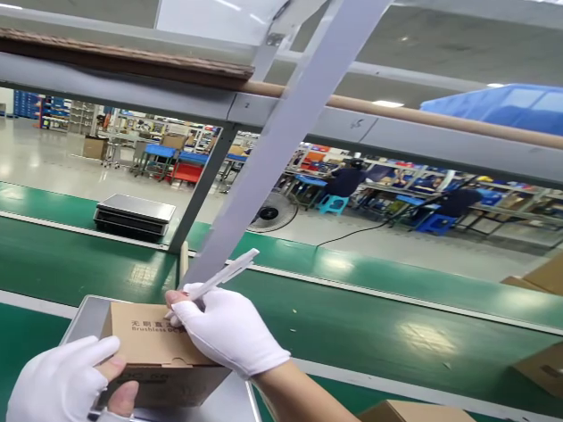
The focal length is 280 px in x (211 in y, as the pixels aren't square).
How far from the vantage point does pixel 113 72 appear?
0.31m

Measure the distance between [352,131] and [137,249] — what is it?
2.226 ft

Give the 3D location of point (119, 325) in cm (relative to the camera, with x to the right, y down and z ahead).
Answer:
(-14.9, 15.7, 24.2)

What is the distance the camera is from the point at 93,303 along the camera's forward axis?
361 millimetres

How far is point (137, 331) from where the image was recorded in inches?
9.72

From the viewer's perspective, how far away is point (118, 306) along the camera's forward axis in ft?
0.89

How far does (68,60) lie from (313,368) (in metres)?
0.83

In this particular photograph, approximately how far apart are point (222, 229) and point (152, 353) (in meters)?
0.23

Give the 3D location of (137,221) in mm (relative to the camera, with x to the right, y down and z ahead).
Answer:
(-441, 37, 861)

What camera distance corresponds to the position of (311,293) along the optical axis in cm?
101.3

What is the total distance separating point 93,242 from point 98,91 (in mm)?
603

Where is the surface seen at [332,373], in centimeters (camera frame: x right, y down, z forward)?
(10.1, 44.1, 65.7)

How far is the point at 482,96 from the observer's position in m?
0.56

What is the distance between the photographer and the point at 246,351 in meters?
0.24

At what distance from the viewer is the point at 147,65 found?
323 millimetres

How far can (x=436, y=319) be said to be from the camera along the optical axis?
1.16 m
